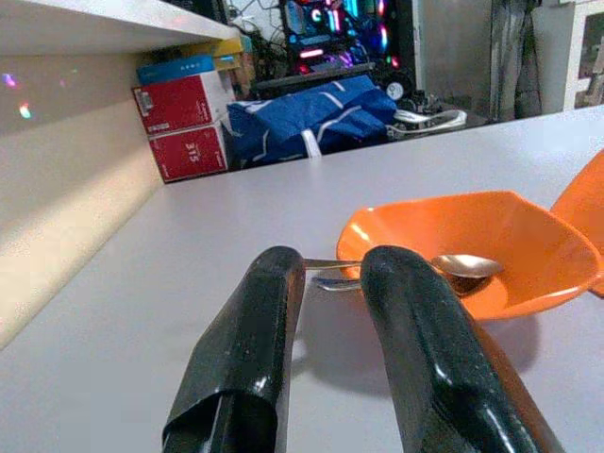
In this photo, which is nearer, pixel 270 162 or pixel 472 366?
pixel 472 366

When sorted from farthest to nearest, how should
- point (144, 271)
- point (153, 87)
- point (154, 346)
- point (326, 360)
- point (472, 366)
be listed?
point (153, 87) > point (144, 271) > point (154, 346) > point (326, 360) > point (472, 366)

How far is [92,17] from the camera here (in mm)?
386

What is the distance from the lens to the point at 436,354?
0.06 meters

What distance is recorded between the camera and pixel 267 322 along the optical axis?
0.222 ft

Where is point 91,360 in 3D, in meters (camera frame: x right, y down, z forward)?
(-0.202, 0.127, 0.364)

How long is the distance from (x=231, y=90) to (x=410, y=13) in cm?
59.1

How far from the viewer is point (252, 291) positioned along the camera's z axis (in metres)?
0.08

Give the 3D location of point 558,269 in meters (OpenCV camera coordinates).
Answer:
(0.190, 0.032, 0.287)

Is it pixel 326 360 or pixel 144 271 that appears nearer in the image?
pixel 326 360

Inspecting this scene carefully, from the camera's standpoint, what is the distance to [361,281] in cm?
10.1

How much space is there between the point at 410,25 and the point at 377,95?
0.46 meters

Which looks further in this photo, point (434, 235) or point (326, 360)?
point (434, 235)

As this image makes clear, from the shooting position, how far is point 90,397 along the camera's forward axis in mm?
319

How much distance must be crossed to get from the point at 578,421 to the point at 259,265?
0.799ft

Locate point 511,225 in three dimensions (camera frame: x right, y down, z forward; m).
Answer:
(0.188, -0.001, 0.350)

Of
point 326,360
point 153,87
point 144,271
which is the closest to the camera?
point 326,360

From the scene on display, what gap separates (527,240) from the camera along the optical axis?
331 millimetres

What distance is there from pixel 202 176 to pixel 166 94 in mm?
194

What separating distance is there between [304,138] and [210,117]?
0.21 metres

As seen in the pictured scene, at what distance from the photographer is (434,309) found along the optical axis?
69 millimetres

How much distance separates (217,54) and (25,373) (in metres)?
0.80

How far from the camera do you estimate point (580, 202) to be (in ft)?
1.16
